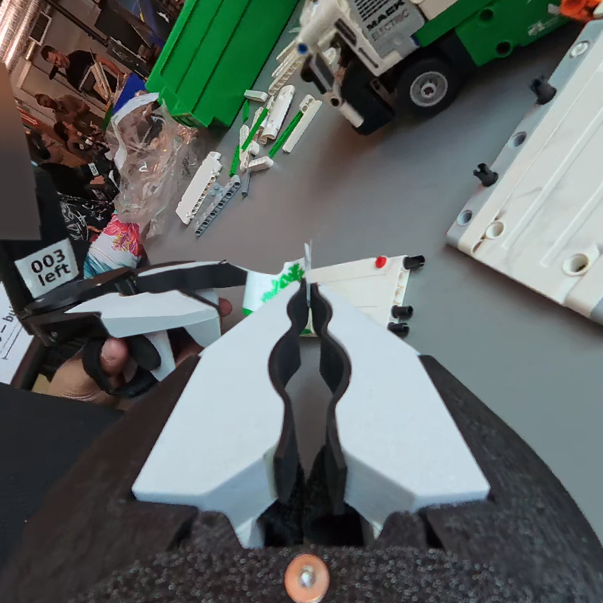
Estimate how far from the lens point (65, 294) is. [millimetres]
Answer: 252
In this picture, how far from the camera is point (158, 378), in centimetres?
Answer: 22.4
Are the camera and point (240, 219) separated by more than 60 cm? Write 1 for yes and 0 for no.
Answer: 0
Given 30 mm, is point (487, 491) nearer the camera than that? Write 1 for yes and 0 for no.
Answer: 0
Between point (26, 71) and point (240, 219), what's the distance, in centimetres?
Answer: 679.8
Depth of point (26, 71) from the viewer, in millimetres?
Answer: 5297
